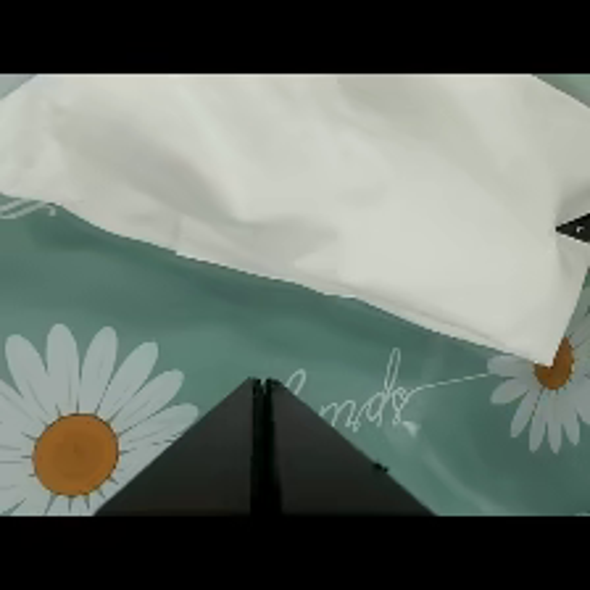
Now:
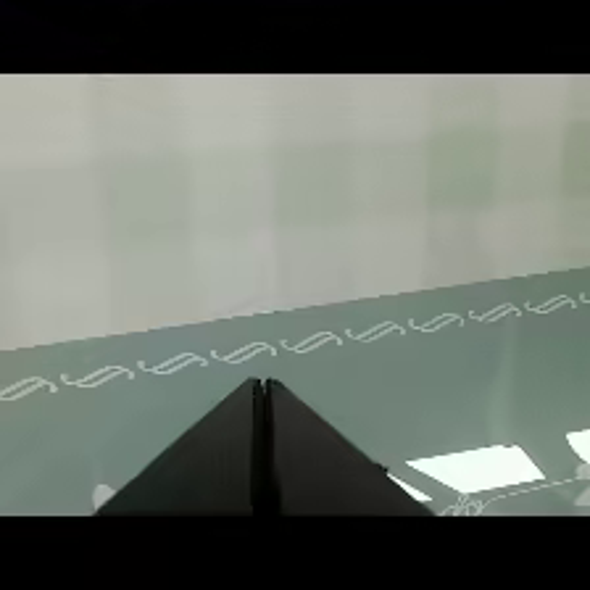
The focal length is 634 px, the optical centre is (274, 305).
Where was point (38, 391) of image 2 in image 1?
out of view
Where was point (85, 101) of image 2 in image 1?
out of view
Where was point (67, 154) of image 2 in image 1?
out of view
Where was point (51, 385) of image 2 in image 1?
out of view
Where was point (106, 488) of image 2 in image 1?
[21, 339]
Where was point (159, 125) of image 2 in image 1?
out of view
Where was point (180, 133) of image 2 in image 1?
out of view
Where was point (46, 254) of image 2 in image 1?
out of view
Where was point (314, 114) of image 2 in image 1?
out of view
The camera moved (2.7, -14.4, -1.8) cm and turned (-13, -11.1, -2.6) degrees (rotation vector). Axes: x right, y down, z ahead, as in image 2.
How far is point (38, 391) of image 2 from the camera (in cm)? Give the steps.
In image 1: out of view, so can't triangulate
Depth ~ 28.9 cm
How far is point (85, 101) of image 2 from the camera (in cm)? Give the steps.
In image 1: out of view, so can't triangulate
Depth ~ 26.6 cm
